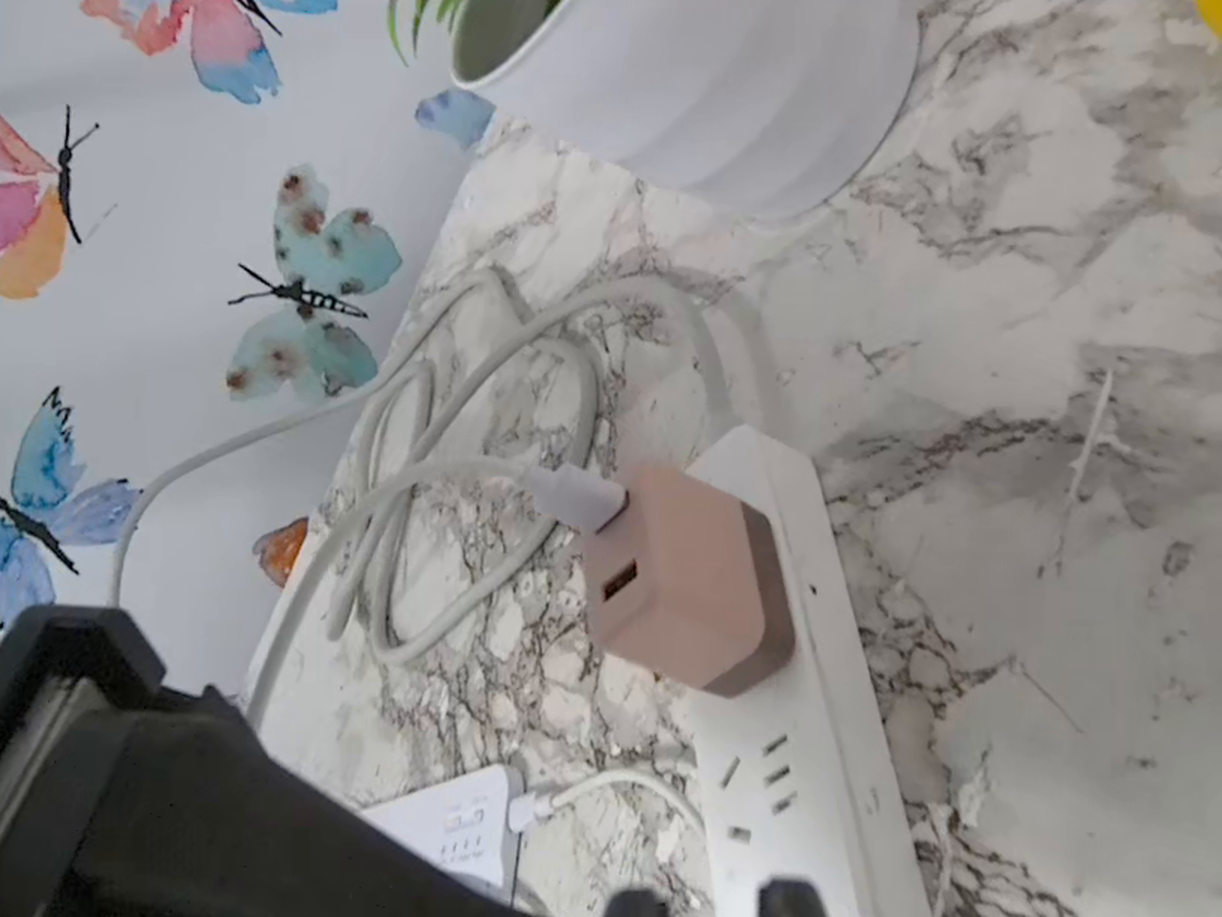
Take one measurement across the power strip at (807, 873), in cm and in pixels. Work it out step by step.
Physical size ~ 4.6 cm
Edges: (714, 898), (912, 846)
Apparent size = sqrt((912 - 714)**2 + (898 - 846)**2) = 205 px
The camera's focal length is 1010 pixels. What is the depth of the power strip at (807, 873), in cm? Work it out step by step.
Distance = focal length * physical size / apparent size = 1010 * 4.6 / 205 = 22.7 cm
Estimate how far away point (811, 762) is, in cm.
22.6
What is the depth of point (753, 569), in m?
0.24
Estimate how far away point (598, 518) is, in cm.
23.7
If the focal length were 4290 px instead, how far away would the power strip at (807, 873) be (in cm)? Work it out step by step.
Distance = focal length * physical size / apparent size = 4290 * 4.6 / 205 = 96.3 cm
